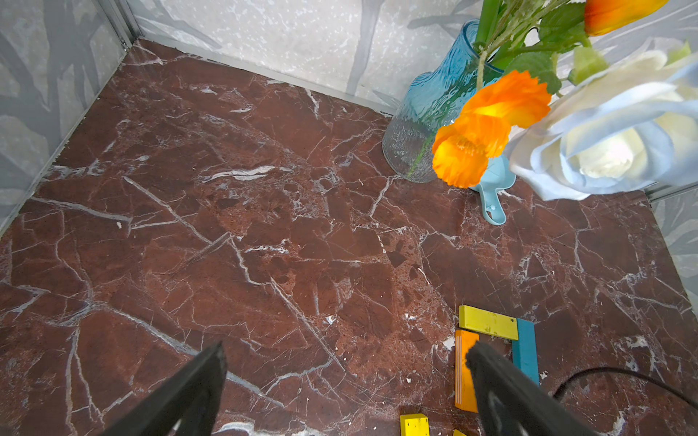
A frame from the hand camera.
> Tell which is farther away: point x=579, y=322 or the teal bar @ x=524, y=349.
point x=579, y=322
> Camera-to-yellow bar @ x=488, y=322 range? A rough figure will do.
14 inches
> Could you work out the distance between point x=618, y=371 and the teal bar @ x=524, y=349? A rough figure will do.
8 inches
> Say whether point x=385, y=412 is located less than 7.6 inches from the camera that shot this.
no
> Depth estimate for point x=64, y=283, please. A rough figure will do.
10 inches
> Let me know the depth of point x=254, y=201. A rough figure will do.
14 inches
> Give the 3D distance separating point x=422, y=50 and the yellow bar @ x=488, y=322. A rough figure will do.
16 inches
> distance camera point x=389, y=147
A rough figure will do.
16 inches
